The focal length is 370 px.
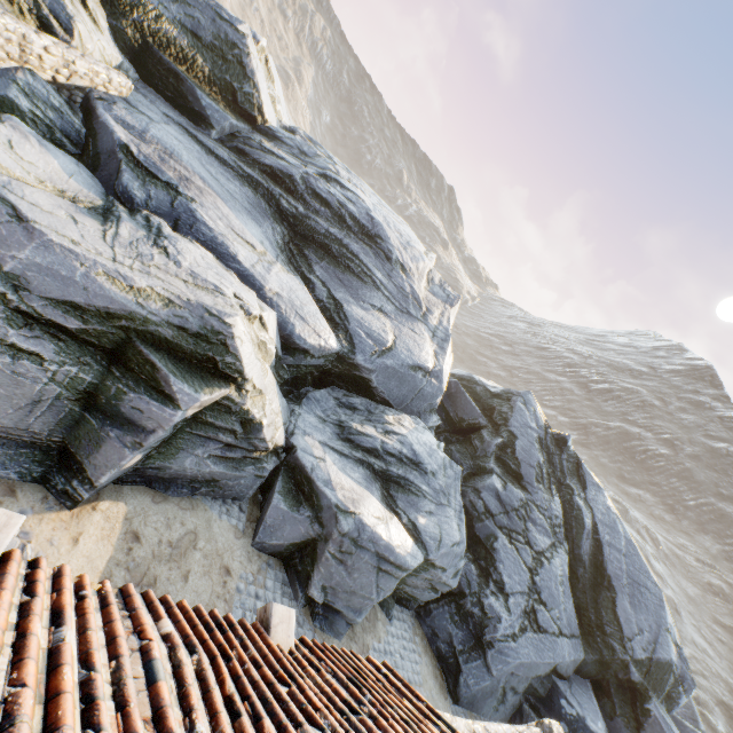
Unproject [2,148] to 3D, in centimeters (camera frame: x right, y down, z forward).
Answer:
(-638, -383, 643)

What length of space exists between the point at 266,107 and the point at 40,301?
51.6 ft

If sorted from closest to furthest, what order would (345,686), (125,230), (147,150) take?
(345,686) < (125,230) < (147,150)

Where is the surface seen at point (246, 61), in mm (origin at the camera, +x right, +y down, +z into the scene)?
(-4824, -12304, 14773)

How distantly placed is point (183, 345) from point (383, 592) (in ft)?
24.1

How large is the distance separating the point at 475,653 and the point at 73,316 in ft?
44.5

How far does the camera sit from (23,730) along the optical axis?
5.17 ft

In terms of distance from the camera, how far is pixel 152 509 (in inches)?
279

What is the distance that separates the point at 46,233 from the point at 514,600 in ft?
49.1

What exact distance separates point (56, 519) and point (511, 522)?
1362 centimetres

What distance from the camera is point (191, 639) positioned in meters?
3.04

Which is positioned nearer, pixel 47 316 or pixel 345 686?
pixel 345 686

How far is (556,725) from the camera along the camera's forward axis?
7.98 meters

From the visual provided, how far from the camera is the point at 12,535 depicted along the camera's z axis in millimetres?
2771

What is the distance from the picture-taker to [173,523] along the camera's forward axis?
7238 mm

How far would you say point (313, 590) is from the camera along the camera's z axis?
331 inches

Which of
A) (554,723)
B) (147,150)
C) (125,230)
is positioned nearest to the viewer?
(125,230)

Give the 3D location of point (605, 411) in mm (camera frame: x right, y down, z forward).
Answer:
(50618, 9590, 77688)

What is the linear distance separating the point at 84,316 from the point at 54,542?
346 cm

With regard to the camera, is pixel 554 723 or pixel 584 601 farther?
pixel 584 601

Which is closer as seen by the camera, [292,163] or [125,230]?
[125,230]

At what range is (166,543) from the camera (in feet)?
22.7

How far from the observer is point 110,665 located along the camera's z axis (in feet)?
7.71
